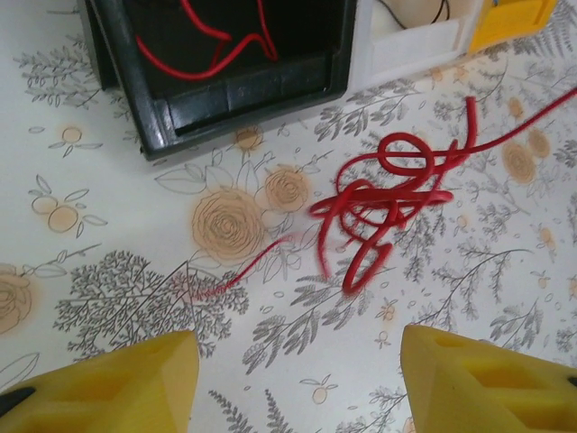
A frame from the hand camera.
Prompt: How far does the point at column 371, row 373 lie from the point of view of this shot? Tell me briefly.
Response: The distance between the lens and the point at column 371, row 373 is 202 millimeters.

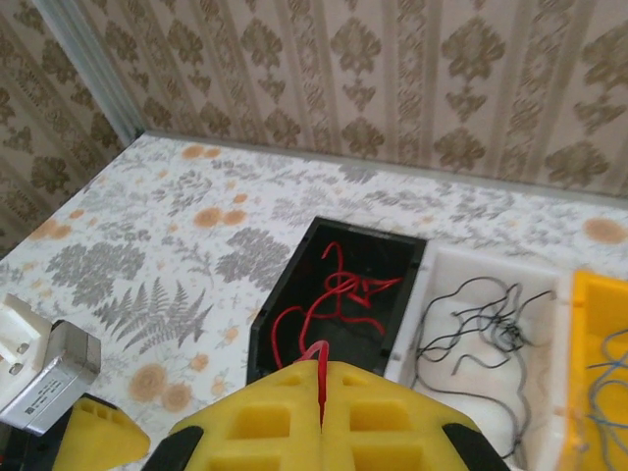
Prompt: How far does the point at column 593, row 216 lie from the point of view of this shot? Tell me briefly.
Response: The distance between the lens and the point at column 593, row 216 is 447 millimeters.

